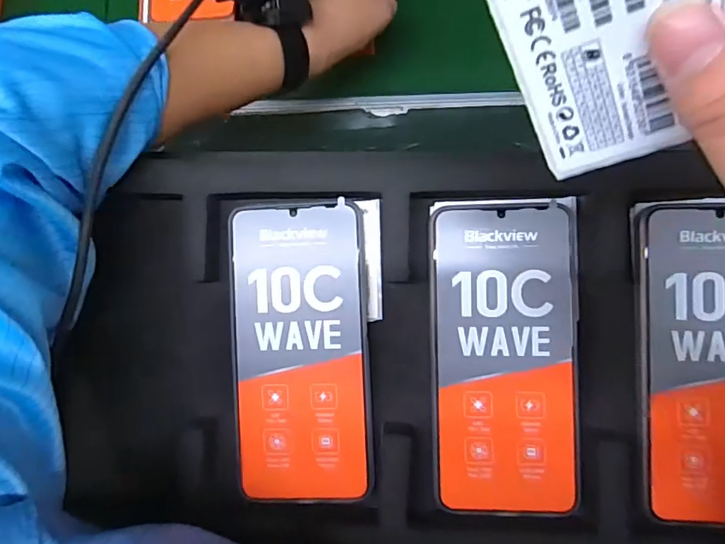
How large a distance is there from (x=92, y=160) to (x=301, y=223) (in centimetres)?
10.9

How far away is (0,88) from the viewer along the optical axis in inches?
8.05

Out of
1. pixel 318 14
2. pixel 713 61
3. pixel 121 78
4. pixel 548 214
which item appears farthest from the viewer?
pixel 318 14

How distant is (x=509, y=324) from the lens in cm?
27.5

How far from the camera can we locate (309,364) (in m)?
0.284

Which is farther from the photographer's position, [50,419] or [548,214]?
[548,214]

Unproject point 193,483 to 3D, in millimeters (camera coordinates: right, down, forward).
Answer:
(-95, 120, 278)

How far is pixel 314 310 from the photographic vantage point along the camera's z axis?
0.284m

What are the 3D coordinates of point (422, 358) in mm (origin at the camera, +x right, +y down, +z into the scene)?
(35, 51, 291)

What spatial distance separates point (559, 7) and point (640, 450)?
0.243 meters

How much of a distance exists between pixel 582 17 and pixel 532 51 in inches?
0.54

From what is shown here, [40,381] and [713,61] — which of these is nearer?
[713,61]

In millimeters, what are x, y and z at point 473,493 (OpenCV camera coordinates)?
(62, 123, 273)

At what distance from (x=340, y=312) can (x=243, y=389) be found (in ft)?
0.236

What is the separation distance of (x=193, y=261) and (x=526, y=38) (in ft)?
0.711

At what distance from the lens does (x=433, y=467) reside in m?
0.279

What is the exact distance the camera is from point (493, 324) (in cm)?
27.6

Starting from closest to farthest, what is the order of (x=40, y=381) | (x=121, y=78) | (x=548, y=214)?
(x=40, y=381) < (x=121, y=78) < (x=548, y=214)

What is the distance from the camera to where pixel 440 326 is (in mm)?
279

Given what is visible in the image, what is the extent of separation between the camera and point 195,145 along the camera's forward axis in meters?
0.445

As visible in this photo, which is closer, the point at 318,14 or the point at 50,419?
the point at 50,419

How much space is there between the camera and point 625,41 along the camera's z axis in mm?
126

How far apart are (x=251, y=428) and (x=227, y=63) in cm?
22.4
